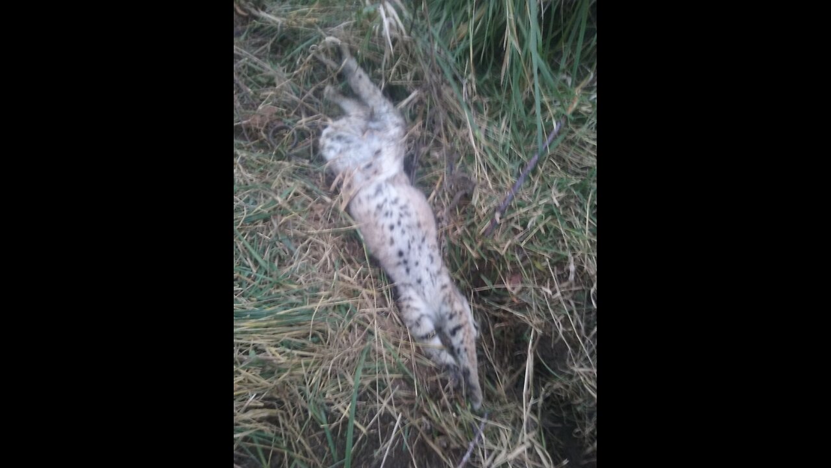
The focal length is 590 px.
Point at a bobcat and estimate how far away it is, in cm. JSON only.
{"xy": [400, 223], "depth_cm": 149.3}
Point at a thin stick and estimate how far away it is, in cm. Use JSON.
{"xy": [521, 180], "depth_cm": 147.7}
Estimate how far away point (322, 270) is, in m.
1.43
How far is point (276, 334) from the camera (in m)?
1.38
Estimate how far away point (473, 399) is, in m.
1.48
